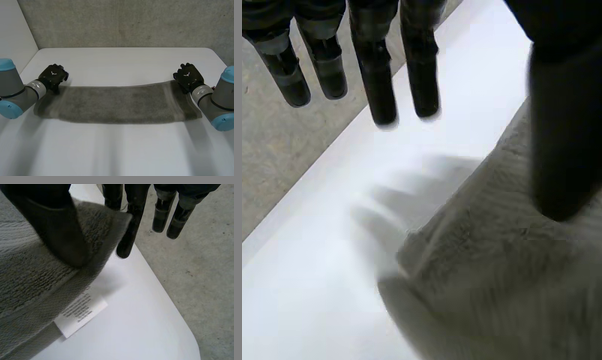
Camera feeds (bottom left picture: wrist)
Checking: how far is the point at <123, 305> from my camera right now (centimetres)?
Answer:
25.6 centimetres
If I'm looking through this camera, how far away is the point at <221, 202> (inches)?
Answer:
17.9 inches
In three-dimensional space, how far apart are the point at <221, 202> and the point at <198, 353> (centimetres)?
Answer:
49.2 centimetres
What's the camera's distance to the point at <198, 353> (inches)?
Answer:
18.4 inches
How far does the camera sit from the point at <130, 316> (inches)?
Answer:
10.1 inches
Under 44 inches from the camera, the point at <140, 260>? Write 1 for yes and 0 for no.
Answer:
1
